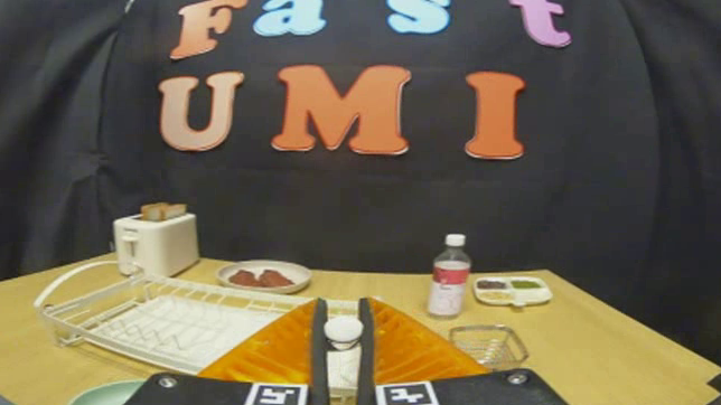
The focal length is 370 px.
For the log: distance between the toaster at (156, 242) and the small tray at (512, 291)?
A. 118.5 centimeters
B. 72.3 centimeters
B
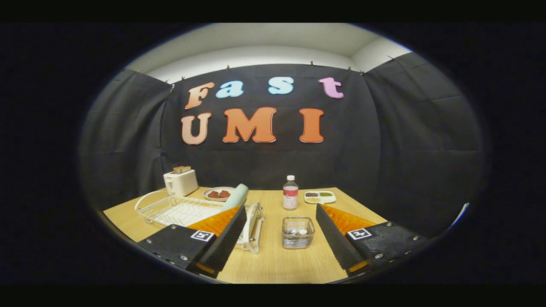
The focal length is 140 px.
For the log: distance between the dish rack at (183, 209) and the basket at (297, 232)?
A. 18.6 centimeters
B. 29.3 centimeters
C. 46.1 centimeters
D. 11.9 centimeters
C
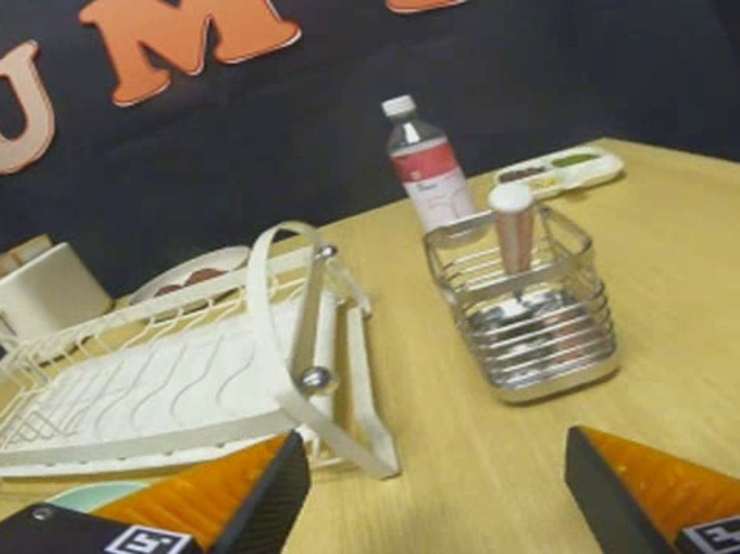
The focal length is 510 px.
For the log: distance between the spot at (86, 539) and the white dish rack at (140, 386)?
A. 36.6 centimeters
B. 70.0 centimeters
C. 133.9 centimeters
A
